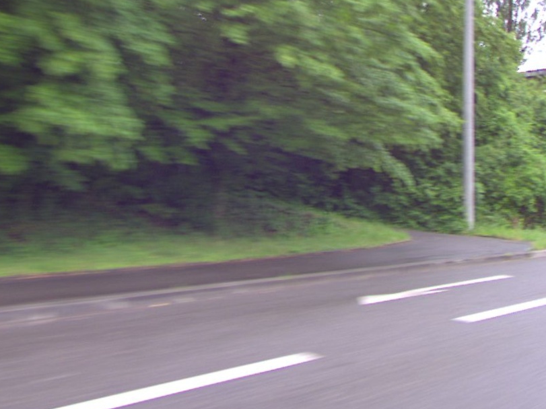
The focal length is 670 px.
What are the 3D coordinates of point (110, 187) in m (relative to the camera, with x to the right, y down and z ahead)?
(-4.34, -0.43, 17.42)

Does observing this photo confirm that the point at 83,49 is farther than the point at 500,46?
No

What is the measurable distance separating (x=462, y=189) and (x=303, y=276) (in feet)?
47.8

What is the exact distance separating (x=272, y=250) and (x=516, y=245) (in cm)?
726

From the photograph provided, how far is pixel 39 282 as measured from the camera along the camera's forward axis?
9.56 meters

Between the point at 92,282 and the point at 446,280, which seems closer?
the point at 92,282

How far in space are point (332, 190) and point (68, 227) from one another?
1398 centimetres

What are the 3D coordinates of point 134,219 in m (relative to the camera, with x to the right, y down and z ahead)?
(-3.33, 0.36, 15.78)

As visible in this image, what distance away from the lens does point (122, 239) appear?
1451 centimetres

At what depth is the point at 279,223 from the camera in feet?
62.8

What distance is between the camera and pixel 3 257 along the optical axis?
11.7 m

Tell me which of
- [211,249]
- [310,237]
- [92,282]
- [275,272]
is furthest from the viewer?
[310,237]

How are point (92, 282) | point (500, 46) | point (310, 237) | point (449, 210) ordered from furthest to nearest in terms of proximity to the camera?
point (500, 46), point (449, 210), point (310, 237), point (92, 282)

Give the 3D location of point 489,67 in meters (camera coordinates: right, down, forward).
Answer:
(8.69, -5.37, 28.12)

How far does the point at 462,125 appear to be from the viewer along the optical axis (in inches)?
1007

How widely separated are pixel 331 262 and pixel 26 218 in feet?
21.7

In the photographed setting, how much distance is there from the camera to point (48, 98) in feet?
31.6

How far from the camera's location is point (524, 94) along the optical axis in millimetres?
29287

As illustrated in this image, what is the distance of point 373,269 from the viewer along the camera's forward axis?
12.7 meters

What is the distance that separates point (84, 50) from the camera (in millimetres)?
10017

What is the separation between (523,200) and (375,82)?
43.0ft

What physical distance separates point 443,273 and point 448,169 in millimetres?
13007

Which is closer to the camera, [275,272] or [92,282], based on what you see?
[92,282]
